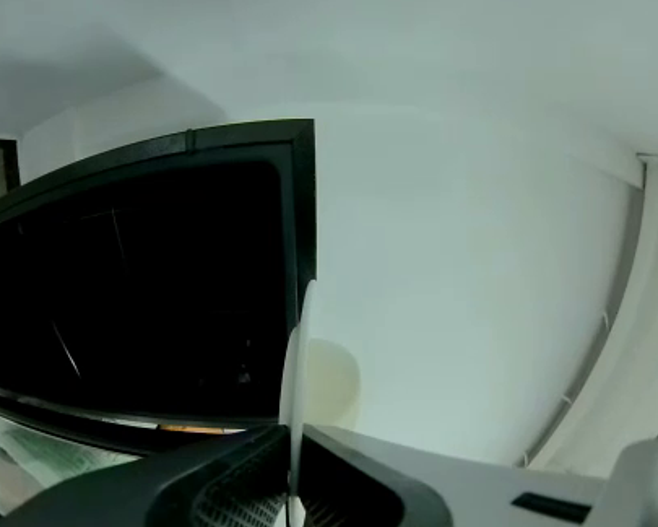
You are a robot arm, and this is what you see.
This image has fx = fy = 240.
nearer of the surface at column 233, row 158 and the surface at column 478, row 117 - The surface at column 233, row 158.
the surface at column 441, row 168 distance to camera - 71.2 centimetres.
depth reading for the surface at column 418, row 119 - 64.7 centimetres.
the surface at column 439, row 127 observed depth - 66.5 centimetres.
range to the surface at column 114, row 165 - 17.6 centimetres.
the surface at column 189, row 166 to the surface at column 441, row 168 dist - 71.5 centimetres.
the surface at column 189, row 166 distance to camera - 20.0 centimetres.
